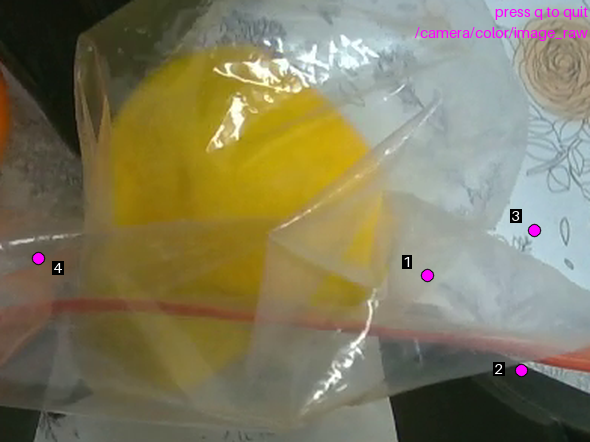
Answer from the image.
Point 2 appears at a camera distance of 102 millimetres.
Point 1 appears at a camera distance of 199 millimetres.
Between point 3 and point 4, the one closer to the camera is point 4.
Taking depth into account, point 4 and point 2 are 134 millimetres apart.
